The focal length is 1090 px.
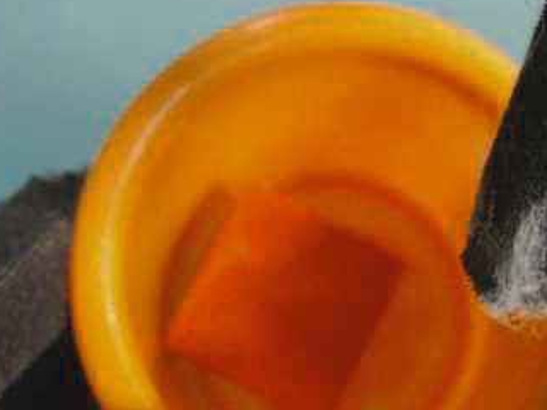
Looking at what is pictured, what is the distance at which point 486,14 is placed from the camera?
22.6 centimetres

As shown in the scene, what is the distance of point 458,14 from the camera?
0.743ft

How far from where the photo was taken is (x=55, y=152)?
21.9 cm

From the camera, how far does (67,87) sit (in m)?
0.222

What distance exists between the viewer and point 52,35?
0.224 m
